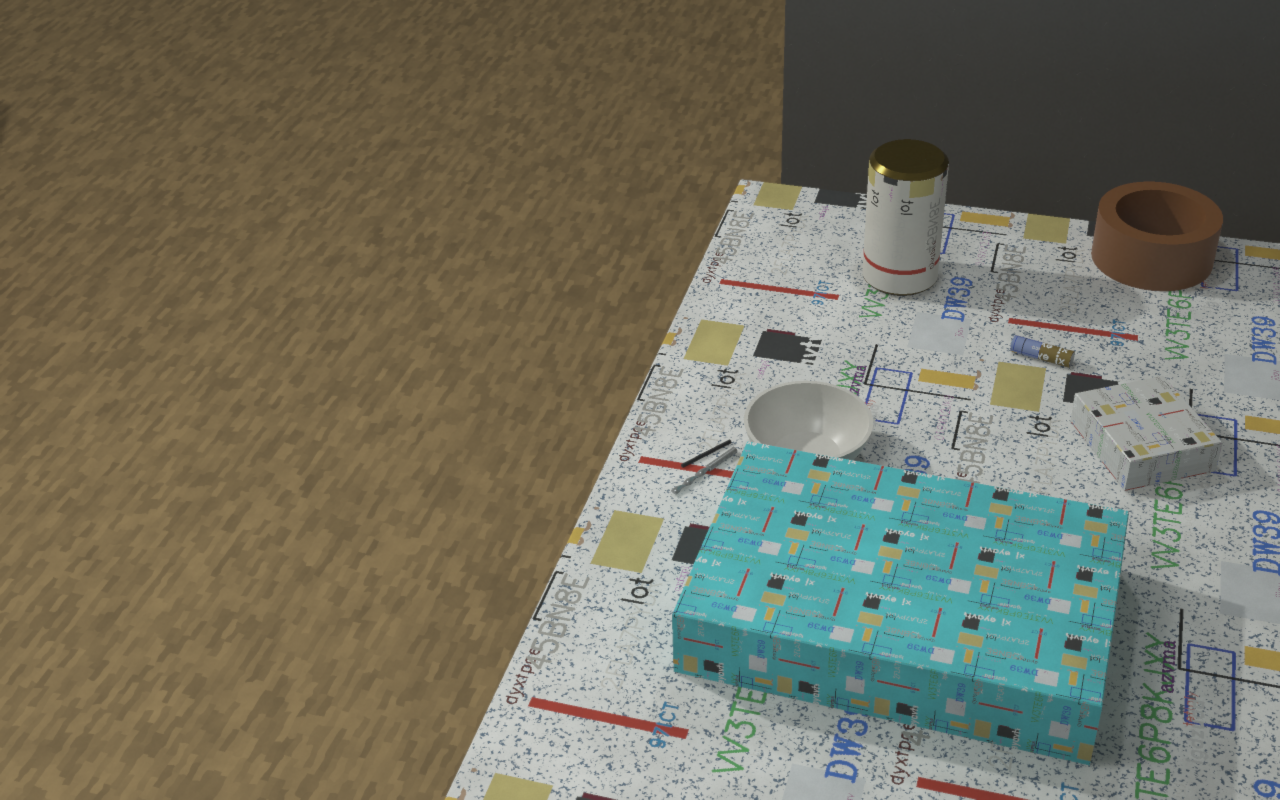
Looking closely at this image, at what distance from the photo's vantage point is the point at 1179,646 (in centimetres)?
106.5

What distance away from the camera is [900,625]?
1013 millimetres

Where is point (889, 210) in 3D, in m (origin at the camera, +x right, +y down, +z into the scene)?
(0.209, -0.159, 1.345)

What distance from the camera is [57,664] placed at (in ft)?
7.704

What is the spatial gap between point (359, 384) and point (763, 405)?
1728 millimetres

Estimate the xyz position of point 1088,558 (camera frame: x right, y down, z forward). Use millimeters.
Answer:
(295, 104, 1054)

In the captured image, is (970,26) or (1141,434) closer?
(1141,434)

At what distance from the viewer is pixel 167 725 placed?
7.379ft

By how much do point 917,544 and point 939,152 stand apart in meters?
0.417

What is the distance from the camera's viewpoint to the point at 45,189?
3.444 meters

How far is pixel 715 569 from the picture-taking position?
1.058 metres

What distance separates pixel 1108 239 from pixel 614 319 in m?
1.661

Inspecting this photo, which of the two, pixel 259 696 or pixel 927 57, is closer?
pixel 927 57

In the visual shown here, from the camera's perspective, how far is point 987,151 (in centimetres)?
173.9

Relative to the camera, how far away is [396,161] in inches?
137.37

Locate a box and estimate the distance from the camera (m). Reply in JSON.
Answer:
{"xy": [1145, 433], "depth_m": 1.194}

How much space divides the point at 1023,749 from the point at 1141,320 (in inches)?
19.42

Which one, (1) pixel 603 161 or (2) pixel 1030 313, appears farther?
(1) pixel 603 161
